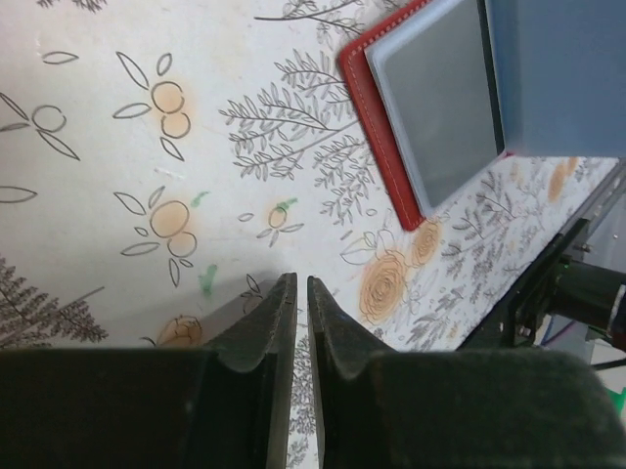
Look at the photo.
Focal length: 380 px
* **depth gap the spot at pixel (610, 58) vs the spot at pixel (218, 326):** 3.3 centimeters
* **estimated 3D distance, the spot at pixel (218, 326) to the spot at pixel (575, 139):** 21.4 centimeters
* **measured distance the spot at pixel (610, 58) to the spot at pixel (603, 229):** 48.0 centimeters
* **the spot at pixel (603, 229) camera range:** 55.1 centimeters
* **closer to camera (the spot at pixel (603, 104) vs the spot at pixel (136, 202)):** the spot at pixel (136, 202)
